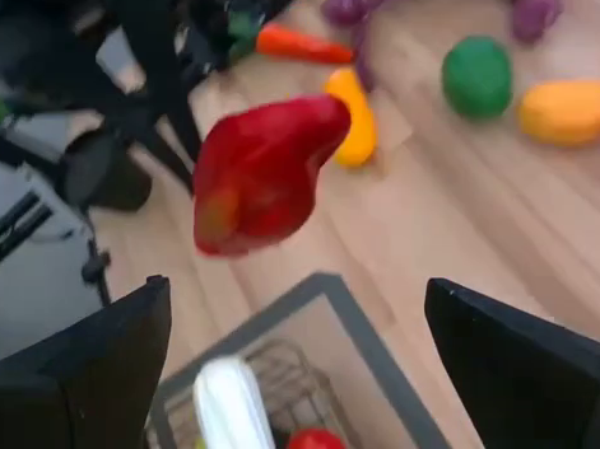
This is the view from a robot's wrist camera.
the fruit at (477, 68) left or right of hand	Right.
the yellow pepper at (343, 74) from gripper fingertips	42 cm.
gripper line to the fruit at (477, 68), vertical (wrist cam)	Up 6 cm.
the fruit at (477, 68) depth from viewpoint	39 cm.
